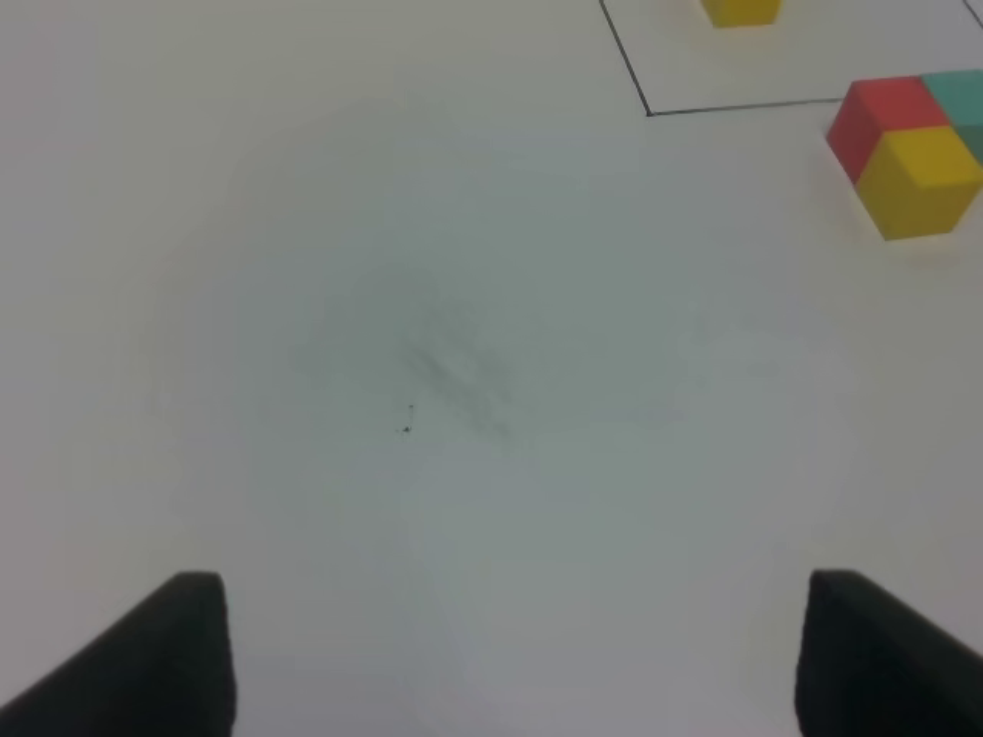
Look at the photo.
What is the current distance between the fingertips and the red block at (899,103)? Round it. Answer in a sentence.
Answer: The gap from the gripper tips to the red block at (899,103) is around 44 cm.
Lateral shift needed to align the end effector with the yellow block at (919,183)? Round it. Answer in a sentence.
Answer: The arm's lateral step to align the jaws with the yellow block at (919,183) is 20 cm right.
Is the yellow block at (919,183) still farther away than 60 cm along the line the tool tip is pointing? Answer yes or no.
Answer: No.
